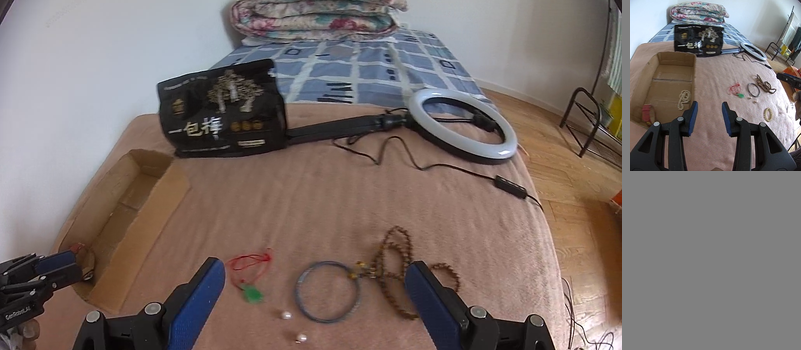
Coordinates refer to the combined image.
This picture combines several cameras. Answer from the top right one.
The cardboard box located at column 677, row 59 has a depth from the camera of 277 mm.
From the look of it, the spot at pixel column 654, row 47 is 327 mm from the camera.
The distance between the lens and the black printed bag located at column 698, row 39 is 316 mm.
The camera's distance to the spot at pixel column 666, row 95 comes out to 215 mm.
Seen from the camera, the spot at pixel column 721, row 90 lies at a depth of 286 mm.
